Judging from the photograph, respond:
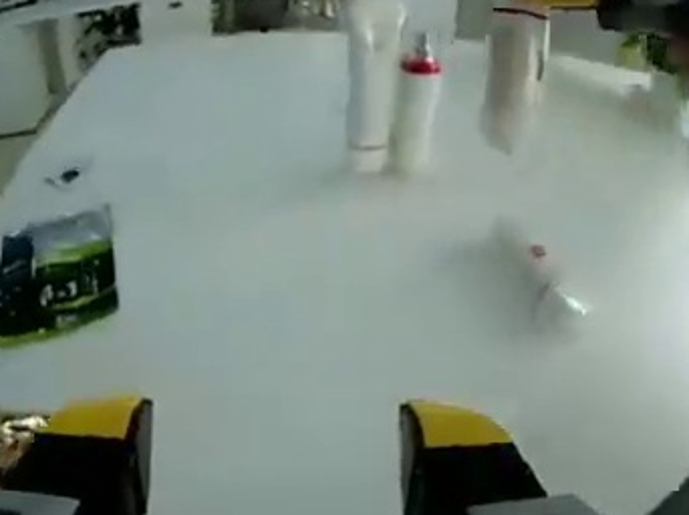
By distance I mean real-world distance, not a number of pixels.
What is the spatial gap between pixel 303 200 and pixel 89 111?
0.419 m

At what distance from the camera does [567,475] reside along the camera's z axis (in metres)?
0.214

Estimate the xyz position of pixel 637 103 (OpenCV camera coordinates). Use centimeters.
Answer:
(81.6, -37.8, 90.1)

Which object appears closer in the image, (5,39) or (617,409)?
(617,409)

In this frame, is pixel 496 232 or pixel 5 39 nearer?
pixel 496 232

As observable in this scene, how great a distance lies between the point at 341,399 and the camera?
0.825ft

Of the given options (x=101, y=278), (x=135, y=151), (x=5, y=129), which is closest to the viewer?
(x=101, y=278)

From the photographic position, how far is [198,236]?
35.3 centimetres

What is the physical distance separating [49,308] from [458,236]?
0.353 metres

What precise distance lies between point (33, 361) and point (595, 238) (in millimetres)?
522

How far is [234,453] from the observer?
215 millimetres

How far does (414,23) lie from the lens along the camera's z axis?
2486mm

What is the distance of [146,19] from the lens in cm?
184.2

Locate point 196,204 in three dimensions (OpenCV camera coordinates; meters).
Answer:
(-0.141, -0.050, 0.388)

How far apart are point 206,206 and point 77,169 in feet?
0.620

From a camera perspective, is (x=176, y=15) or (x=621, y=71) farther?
(x=176, y=15)

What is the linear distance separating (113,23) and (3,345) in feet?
13.658

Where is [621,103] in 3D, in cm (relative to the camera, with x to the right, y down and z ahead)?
(72.8, -36.0, 87.2)

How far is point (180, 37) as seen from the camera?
1.971 metres

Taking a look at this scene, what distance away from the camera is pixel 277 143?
495mm

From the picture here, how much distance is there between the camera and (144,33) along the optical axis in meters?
1.887

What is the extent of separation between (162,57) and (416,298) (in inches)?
31.42

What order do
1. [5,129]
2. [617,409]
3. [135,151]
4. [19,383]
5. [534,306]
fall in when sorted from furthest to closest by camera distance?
[5,129] → [135,151] → [534,306] → [617,409] → [19,383]
